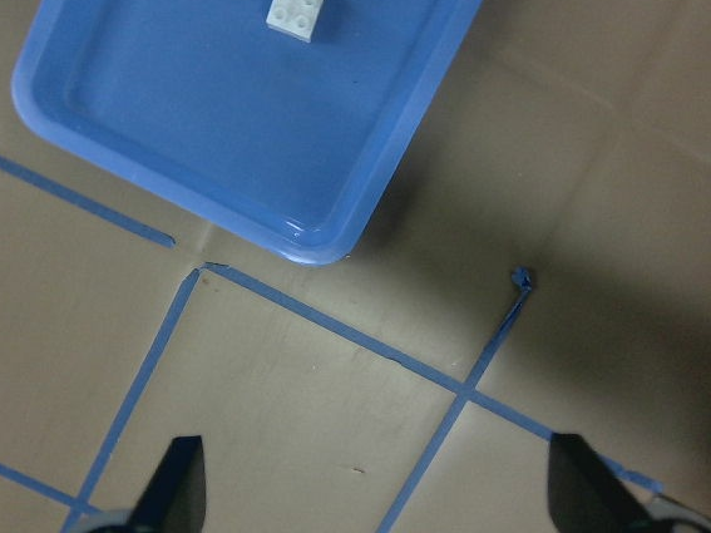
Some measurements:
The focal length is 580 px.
Question: How far is the white block @ (296, 5) from the end effector fingertips? Round it.
Answer: 33cm.

